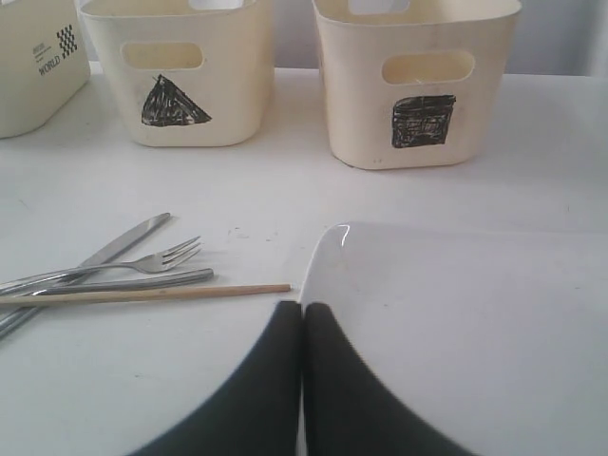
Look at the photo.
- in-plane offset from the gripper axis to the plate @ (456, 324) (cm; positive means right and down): 10.9, 11.5
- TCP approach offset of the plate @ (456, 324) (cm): 17.5
